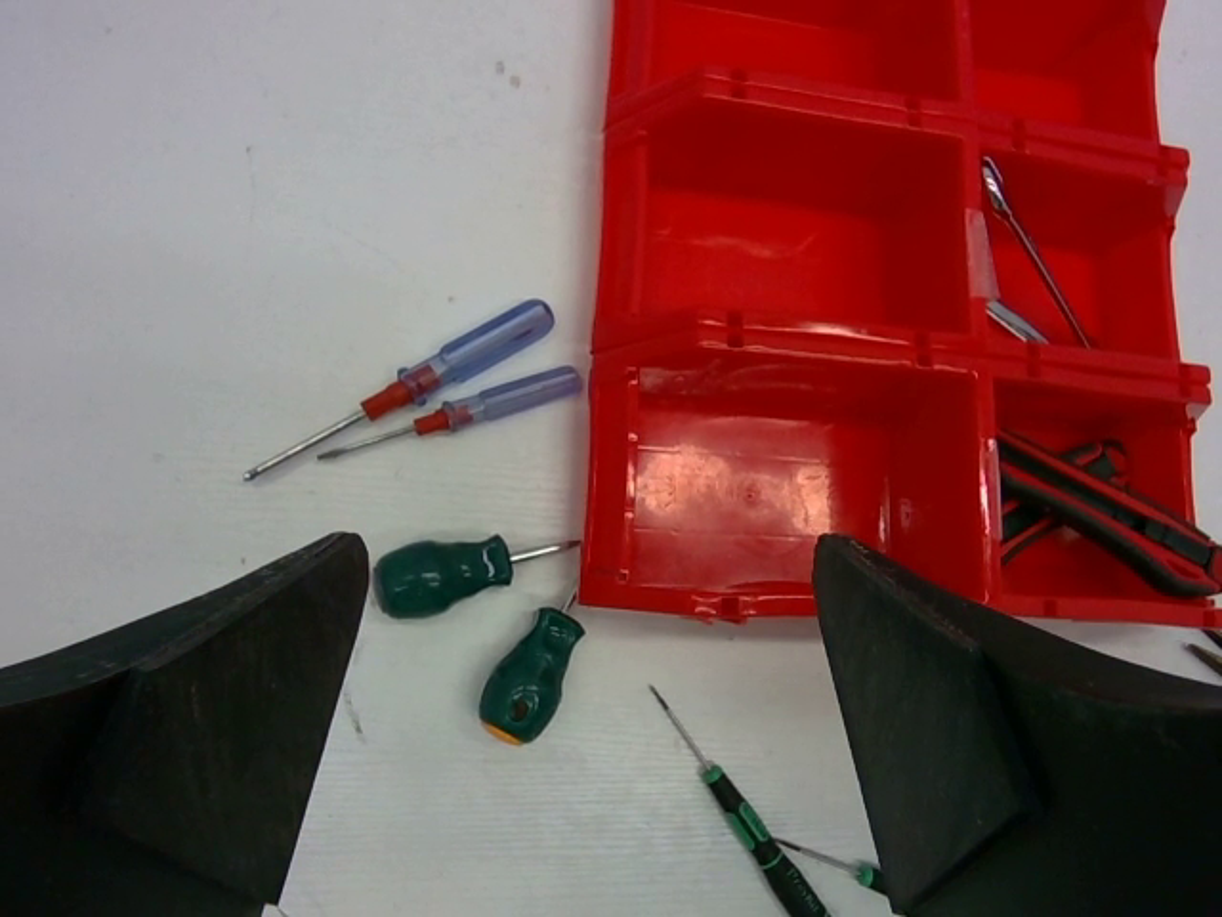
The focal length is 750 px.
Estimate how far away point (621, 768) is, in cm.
35.2
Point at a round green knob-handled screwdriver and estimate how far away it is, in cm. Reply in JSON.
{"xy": [422, 577], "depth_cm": 31.9}
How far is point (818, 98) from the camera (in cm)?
34.6
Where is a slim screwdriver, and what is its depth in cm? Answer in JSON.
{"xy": [527, 392], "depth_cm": 36.4}
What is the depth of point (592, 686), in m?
0.356
